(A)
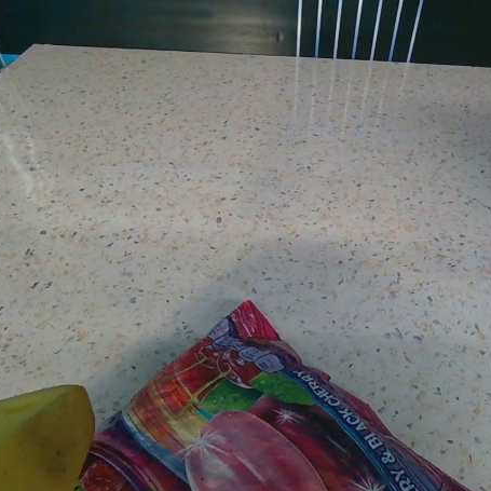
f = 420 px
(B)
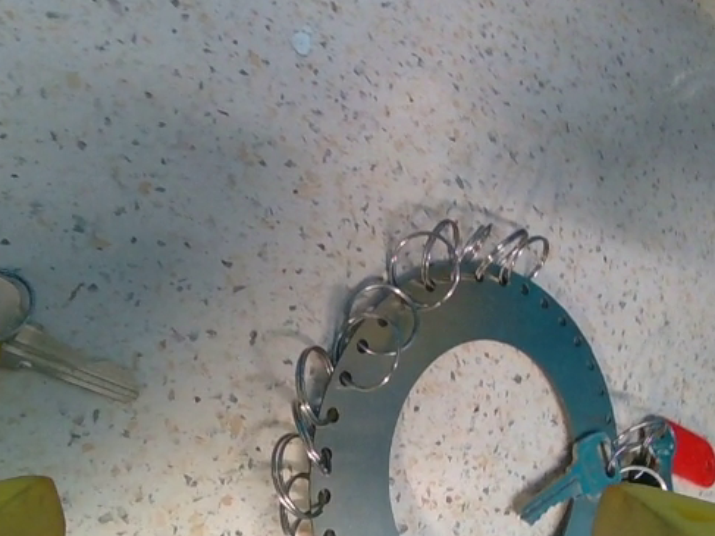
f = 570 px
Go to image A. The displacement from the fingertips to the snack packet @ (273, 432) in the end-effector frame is 1 cm to the left, 3 cm down and 2 cm forward.
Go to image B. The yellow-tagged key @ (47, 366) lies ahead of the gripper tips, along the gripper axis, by 4 cm.
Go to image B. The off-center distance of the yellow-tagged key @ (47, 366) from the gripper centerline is 7 cm to the left.
